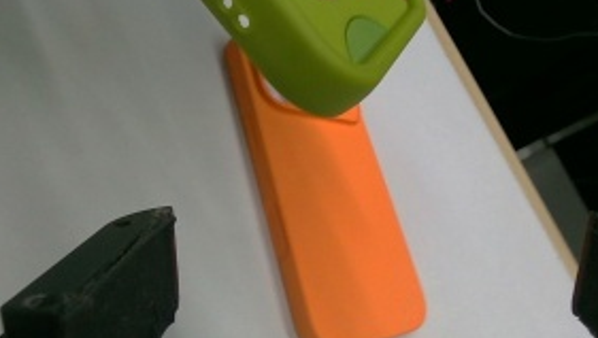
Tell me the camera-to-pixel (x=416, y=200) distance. Around 270 mm.
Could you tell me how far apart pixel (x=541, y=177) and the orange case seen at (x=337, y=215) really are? That's roughly 1699 mm.
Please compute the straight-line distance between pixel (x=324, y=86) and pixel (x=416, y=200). It's about 192 mm.
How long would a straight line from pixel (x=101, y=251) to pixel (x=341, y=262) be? Estimated: 132 mm.
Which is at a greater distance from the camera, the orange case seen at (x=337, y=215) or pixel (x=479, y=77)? My answer is pixel (x=479, y=77).
